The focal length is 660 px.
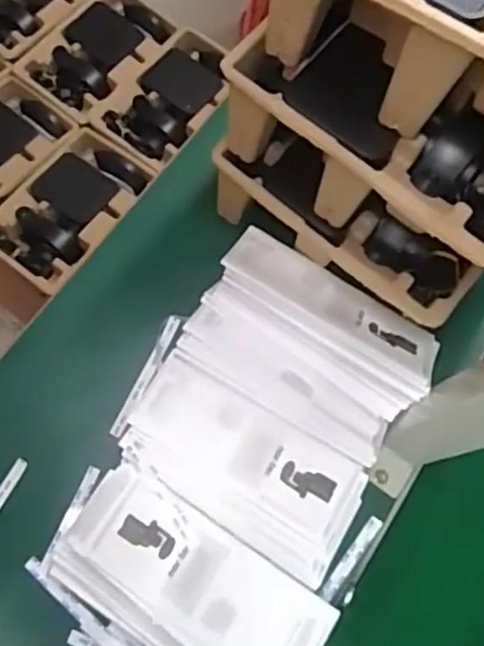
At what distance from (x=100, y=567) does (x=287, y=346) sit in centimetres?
22.8

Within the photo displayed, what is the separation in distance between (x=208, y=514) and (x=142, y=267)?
0.235 meters

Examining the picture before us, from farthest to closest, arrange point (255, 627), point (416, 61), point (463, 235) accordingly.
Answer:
point (255, 627)
point (463, 235)
point (416, 61)

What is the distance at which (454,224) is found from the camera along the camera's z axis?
0.431 m

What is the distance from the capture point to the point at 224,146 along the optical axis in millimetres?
537

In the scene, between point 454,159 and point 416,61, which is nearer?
point 416,61

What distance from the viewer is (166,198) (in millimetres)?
630

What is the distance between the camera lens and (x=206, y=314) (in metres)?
0.573

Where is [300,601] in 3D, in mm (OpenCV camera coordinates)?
(41, 207, 521)

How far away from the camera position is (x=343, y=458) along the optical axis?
0.552 meters

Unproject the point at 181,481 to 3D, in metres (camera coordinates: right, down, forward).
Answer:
(-0.050, 0.126, 0.539)

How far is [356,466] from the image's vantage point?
55.1 centimetres

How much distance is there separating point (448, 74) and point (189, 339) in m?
0.285

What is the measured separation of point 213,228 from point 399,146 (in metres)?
0.229

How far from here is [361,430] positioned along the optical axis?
21.69 inches

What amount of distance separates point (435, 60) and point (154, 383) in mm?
326

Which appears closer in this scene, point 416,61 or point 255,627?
point 416,61

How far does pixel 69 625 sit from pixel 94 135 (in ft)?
2.063

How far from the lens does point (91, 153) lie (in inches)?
34.92

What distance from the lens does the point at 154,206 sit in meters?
0.629

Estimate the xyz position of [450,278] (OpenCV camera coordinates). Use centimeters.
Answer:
(16.0, -3.6, 53.4)

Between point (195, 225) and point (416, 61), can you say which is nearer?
point (416, 61)

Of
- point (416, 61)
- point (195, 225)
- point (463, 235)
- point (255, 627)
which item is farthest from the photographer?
point (195, 225)
